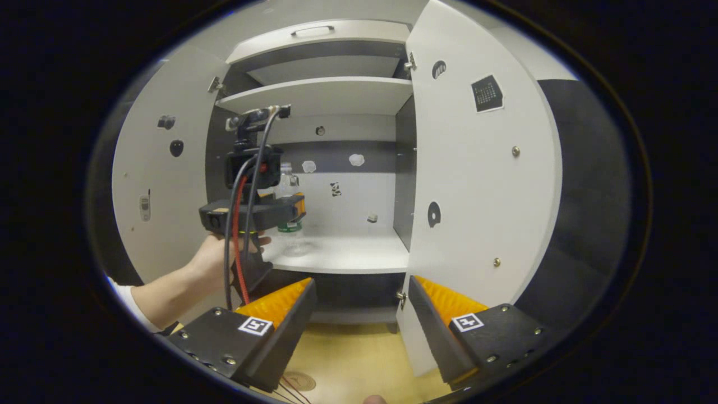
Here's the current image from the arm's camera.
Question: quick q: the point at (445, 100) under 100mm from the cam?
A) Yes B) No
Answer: B

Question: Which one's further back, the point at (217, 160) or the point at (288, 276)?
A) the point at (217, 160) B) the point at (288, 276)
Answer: B

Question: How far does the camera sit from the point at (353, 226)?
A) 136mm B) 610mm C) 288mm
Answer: B

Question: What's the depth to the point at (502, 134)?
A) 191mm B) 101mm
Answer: B

